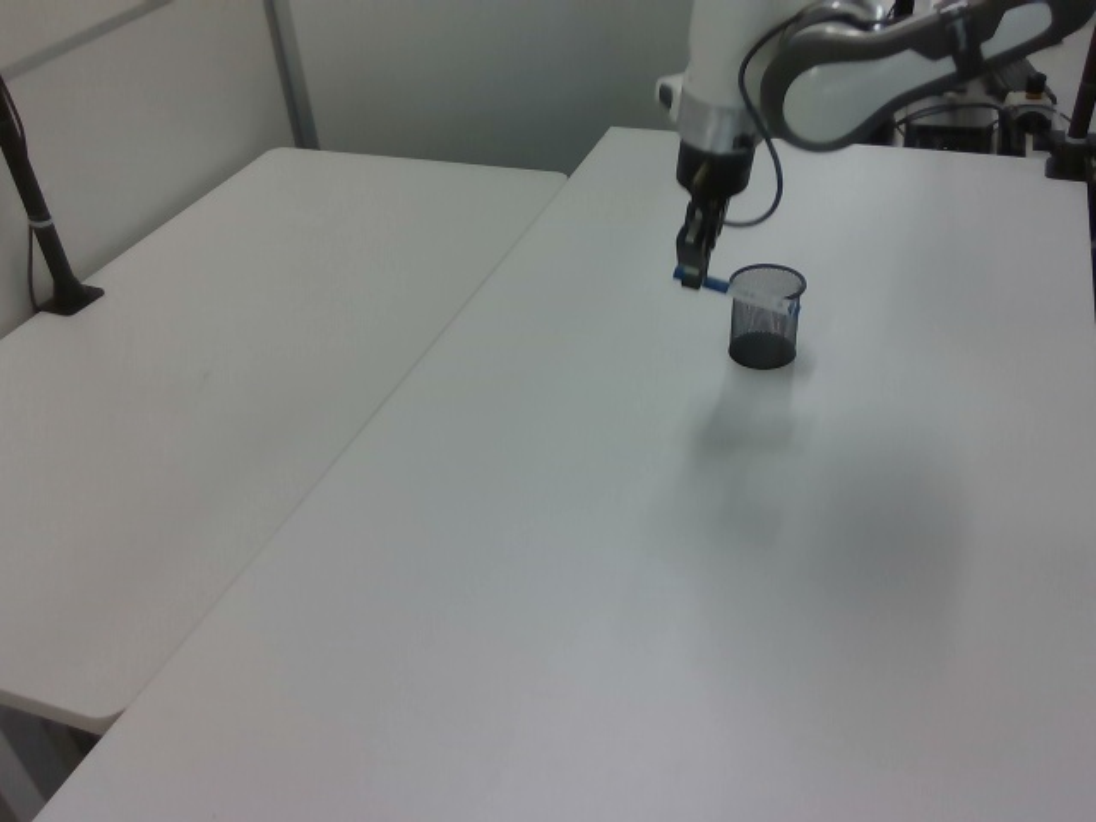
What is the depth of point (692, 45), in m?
0.95
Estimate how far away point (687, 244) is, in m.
1.05
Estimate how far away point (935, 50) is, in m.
0.82
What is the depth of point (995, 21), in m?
0.80
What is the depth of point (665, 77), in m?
1.05
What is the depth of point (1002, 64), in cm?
82.0
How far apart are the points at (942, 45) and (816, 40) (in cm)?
9.8
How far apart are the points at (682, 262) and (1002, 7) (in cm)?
39.5
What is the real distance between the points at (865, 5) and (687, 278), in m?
0.33
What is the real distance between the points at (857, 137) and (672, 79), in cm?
23.5
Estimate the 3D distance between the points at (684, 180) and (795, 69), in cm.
21.0
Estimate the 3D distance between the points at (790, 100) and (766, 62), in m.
0.10
